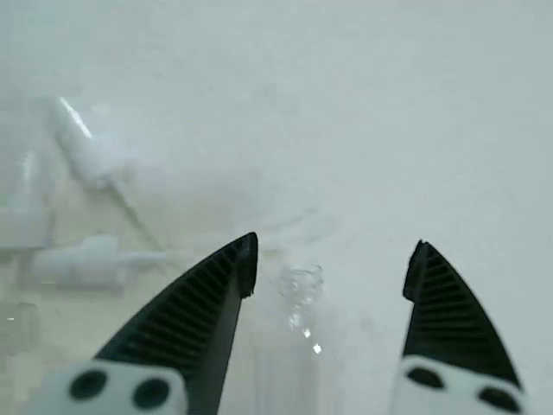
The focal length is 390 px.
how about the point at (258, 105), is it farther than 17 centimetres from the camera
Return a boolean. True
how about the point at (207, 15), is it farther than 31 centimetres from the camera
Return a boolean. False
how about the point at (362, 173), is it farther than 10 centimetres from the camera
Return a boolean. True
